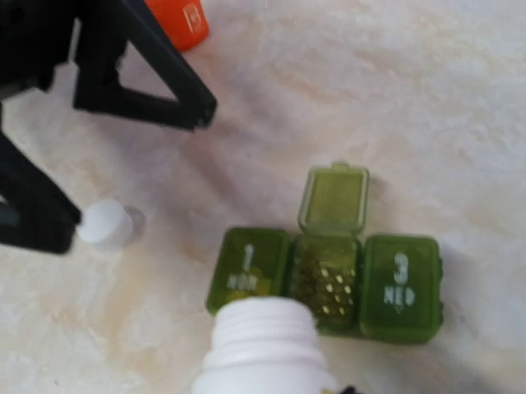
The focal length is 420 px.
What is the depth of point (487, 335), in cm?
15.0
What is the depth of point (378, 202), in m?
0.201
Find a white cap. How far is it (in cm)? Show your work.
Location: (107, 227)
Opposite edges: (95, 246), (118, 202)
Span in pixels = √((118 - 95)² + (246 - 202)²) = 50 px
Physical span ≈ 2.7 cm
Depth = focal length · physical span / span in pixels = 420 · 2.7 / 50 = 22.7 cm
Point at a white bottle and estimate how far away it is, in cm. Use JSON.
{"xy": [265, 352], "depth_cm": 8.3}
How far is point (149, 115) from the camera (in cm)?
19.1
